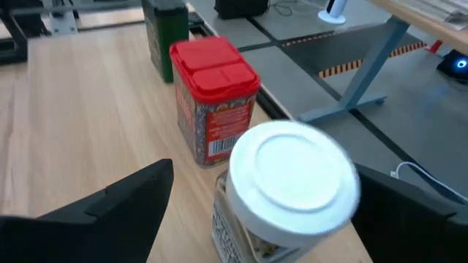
Tell the distance of the fingers tips to the white-capped jar.
Options: 0.03 metres | 0.02 metres
-> 0.03 metres
